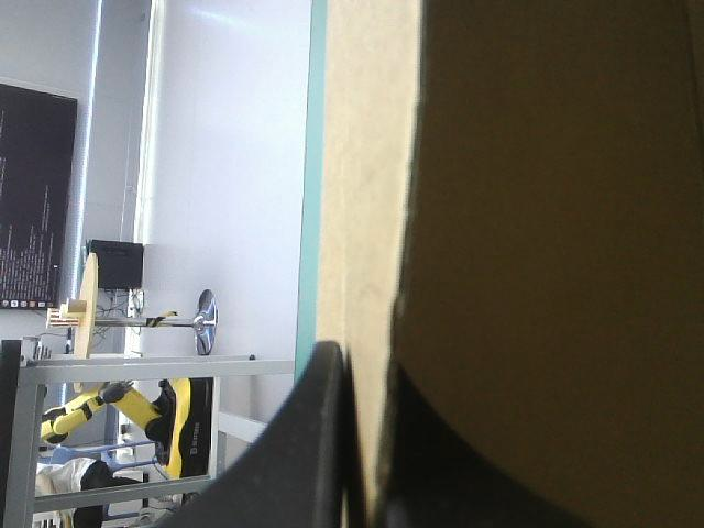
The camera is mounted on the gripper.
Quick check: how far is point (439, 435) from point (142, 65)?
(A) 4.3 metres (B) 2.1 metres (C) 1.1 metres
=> A
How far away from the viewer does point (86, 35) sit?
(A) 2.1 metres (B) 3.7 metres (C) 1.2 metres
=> B
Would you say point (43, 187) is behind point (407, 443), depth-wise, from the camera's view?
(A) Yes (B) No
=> A
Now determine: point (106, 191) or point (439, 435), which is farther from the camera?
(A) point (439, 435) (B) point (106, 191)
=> B
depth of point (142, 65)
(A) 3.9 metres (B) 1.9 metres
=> A
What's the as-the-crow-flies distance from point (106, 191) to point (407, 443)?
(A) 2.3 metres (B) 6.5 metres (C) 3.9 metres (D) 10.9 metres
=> C
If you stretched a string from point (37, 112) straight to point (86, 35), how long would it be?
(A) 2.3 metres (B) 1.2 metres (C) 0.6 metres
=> C
